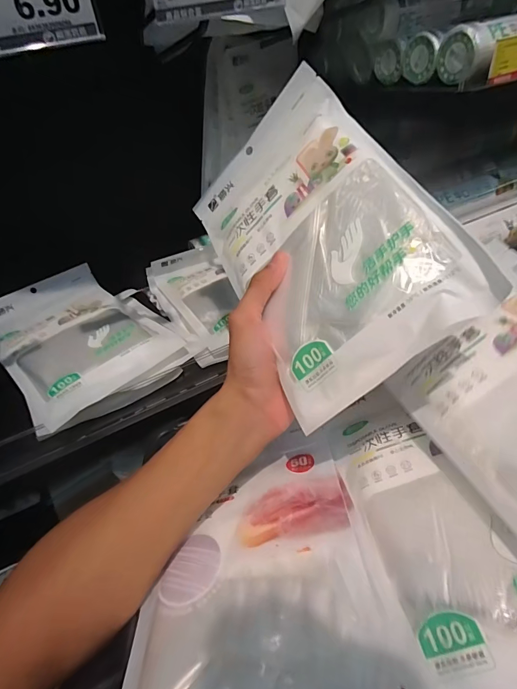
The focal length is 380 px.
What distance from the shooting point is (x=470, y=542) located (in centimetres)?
25.0

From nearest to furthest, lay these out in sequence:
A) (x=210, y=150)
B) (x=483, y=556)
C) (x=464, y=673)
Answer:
(x=464, y=673), (x=483, y=556), (x=210, y=150)

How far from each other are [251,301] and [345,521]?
18.2cm

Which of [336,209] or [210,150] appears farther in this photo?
[210,150]

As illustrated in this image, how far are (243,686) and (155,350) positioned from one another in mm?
304

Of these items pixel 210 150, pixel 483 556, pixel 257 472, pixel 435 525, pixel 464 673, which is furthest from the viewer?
pixel 210 150

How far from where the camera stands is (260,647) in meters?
0.230

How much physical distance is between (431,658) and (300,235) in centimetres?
28.0

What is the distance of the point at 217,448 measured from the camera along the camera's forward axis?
290 mm

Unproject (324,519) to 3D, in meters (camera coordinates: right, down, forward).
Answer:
(0.050, 0.134, 0.296)

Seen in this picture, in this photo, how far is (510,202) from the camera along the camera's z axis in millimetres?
590

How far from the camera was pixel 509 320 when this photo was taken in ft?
0.993

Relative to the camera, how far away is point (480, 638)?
0.699 feet

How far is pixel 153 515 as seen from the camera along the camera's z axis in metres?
0.273

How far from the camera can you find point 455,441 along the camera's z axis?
11.08 inches

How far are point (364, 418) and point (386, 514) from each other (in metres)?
0.102

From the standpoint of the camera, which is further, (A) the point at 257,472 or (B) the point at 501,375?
(A) the point at 257,472

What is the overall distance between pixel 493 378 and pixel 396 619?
0.567 ft

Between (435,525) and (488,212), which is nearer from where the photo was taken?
(435,525)

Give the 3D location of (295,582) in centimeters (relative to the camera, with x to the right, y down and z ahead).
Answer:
(2.4, 15.9, 25.9)

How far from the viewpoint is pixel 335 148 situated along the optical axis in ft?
0.963

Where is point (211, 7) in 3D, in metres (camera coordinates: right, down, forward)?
(-0.034, -0.238, 0.268)

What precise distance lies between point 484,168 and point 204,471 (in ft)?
2.238
